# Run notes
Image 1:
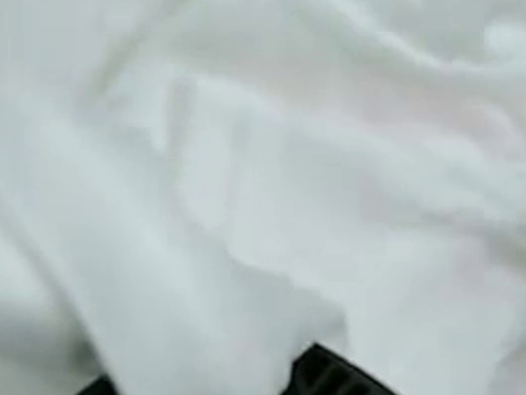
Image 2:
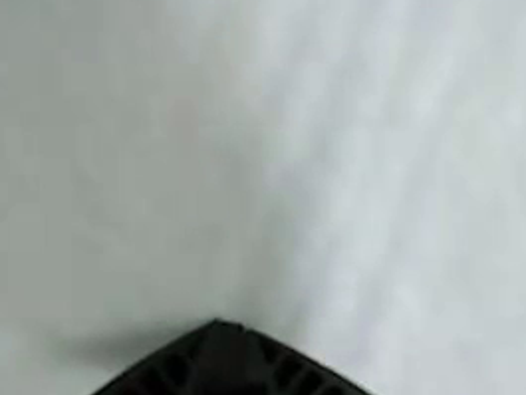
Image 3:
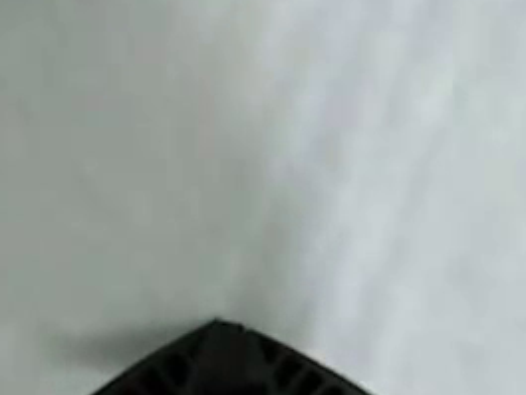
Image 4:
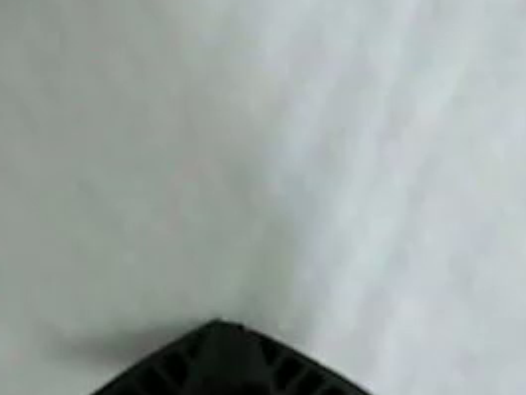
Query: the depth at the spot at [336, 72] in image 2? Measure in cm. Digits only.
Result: 11.2
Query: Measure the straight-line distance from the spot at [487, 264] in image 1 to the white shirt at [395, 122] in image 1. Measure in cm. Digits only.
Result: 3.5
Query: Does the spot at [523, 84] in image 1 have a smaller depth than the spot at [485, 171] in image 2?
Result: No
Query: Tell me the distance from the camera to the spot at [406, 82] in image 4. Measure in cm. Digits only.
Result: 11.3
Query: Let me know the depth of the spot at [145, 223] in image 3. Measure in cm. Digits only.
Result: 11.8
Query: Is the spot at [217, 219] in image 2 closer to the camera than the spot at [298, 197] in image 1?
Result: Yes
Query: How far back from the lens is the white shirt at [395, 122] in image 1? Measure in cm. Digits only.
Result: 17.6
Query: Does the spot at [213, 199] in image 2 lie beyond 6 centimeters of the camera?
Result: Yes
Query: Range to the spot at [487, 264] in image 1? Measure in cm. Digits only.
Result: 18.0
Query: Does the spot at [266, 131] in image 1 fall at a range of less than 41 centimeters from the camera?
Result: Yes
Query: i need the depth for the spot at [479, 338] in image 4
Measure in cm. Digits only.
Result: 12.1
